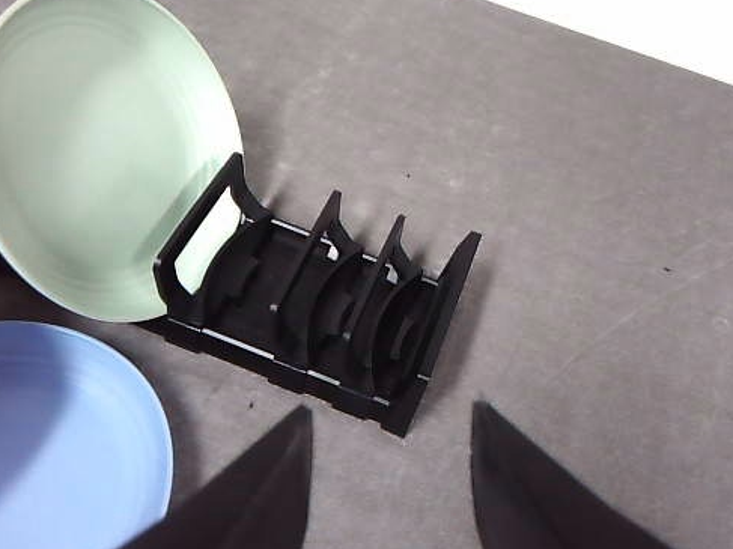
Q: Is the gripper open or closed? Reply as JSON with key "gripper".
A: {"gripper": "open"}
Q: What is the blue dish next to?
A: The blue dish is next to the pale green dish, just below it in the view.
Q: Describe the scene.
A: A black slotted rack stands on a grey surface, with a pale green round dish and a blue round dish to its left. The dark fingers of a gripper reach in from the bottom edge. A white area shows in the top right corner.
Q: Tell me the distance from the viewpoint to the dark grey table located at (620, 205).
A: 58.8 centimetres.
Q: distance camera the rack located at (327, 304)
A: 46.8 centimetres.
